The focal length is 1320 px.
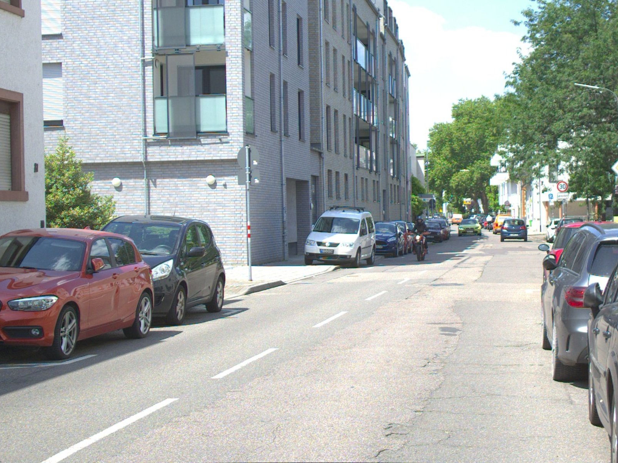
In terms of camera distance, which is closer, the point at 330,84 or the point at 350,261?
the point at 350,261

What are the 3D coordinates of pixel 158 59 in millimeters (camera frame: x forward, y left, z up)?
(40962, 4675, 5282)

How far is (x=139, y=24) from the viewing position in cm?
4106

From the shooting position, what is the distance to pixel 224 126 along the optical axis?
4073cm

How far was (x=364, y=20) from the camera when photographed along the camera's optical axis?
67.8 meters

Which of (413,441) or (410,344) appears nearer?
(413,441)

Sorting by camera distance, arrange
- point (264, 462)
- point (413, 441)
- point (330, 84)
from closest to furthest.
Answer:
point (264, 462) → point (413, 441) → point (330, 84)

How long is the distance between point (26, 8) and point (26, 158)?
8.35ft

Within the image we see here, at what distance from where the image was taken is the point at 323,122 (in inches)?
2237

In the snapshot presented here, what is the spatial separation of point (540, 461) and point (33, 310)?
791cm

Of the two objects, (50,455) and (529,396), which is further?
(529,396)

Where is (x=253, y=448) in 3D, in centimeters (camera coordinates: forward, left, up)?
(817, 34, -134)

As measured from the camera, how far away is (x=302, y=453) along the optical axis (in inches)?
316

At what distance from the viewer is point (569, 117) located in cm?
7870

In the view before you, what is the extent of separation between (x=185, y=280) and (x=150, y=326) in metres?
2.25

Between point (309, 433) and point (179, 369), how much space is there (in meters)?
4.46

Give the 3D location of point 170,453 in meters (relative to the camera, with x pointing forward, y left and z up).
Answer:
(8.03, 0.84, -1.34)

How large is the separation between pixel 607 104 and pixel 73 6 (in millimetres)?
43076

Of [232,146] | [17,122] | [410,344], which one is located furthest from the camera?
[232,146]

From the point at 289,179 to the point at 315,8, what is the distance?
30.8ft

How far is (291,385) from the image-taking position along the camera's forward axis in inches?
448

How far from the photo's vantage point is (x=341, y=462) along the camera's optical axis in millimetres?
7741

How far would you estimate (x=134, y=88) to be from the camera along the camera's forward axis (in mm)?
41110
